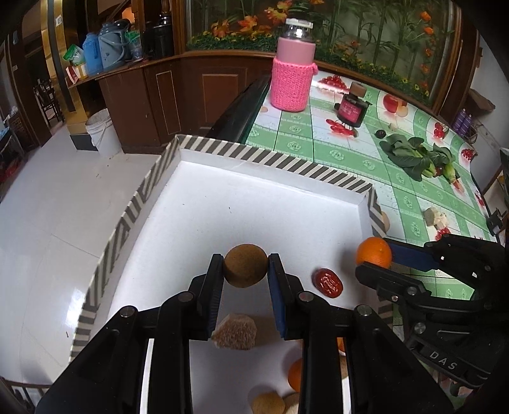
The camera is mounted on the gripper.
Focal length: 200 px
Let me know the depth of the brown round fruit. 4.2 inches
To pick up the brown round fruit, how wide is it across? 1.0 inches
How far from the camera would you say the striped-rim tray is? 7.7 inches
